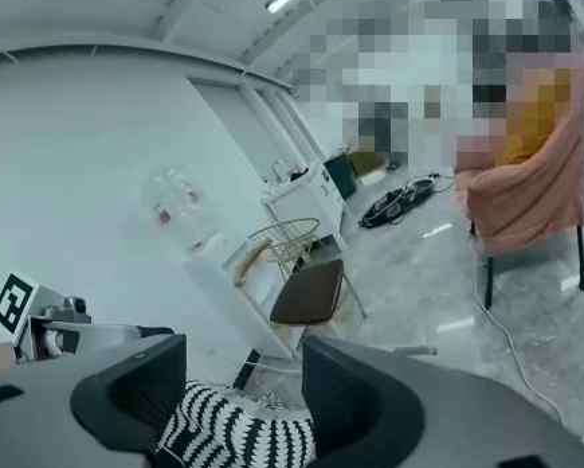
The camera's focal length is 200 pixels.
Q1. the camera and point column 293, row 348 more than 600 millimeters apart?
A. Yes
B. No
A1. A.

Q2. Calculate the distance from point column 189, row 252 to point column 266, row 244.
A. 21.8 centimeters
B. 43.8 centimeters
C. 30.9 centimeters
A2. B.

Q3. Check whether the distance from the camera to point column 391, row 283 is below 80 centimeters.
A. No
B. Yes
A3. A.

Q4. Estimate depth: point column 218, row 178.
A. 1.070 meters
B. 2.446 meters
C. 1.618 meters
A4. C.

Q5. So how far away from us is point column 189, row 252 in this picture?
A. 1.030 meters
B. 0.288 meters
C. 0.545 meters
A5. A.

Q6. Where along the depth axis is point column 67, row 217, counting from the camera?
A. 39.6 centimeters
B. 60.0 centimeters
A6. B.

